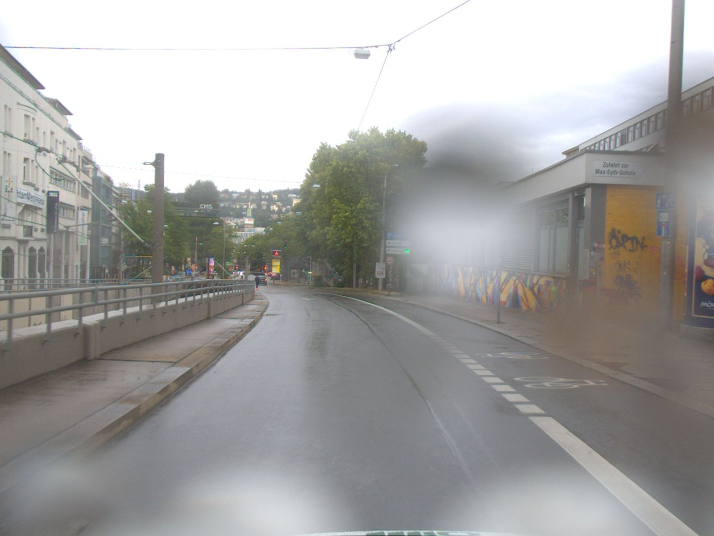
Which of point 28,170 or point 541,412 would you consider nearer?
point 541,412

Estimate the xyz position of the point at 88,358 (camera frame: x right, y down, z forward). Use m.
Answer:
(-3.73, 1.20, 10.19)

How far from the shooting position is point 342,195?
59819mm

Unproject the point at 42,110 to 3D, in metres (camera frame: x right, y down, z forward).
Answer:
(-32.60, -15.55, 76.12)

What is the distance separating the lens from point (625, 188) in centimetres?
1998

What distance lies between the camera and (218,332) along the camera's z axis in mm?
16404

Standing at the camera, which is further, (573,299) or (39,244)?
(39,244)

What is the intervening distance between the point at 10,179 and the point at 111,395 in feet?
178

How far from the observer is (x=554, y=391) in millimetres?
9106

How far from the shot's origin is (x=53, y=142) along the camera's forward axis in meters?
74.8

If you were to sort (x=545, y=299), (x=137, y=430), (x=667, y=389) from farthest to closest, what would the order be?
1. (x=545, y=299)
2. (x=667, y=389)
3. (x=137, y=430)

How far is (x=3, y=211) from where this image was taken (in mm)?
55859

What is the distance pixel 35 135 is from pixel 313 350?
56.8 meters

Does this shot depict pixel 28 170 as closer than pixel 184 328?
No

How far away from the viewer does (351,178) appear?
6211 centimetres

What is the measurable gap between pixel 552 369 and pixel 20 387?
7.44 meters

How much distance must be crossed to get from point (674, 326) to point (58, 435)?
15.5 meters

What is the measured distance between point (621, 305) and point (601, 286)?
75 centimetres

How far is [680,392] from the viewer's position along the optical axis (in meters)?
8.85

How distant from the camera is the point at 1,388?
7767 millimetres

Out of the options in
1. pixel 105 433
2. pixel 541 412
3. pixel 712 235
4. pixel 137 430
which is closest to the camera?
pixel 105 433

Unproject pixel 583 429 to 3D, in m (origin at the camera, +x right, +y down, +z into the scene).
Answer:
(2.20, 1.50, 6.94)

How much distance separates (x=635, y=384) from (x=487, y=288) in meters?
27.2
